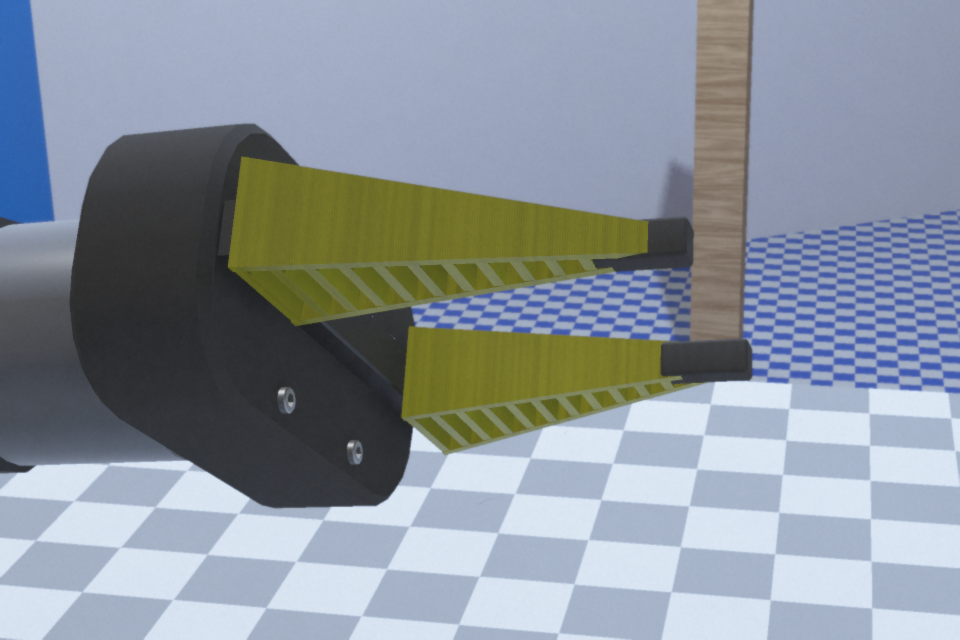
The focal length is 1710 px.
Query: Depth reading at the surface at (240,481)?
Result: 34.8 centimeters
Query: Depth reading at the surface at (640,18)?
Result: 329.3 centimeters
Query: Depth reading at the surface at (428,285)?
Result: 29.7 centimeters
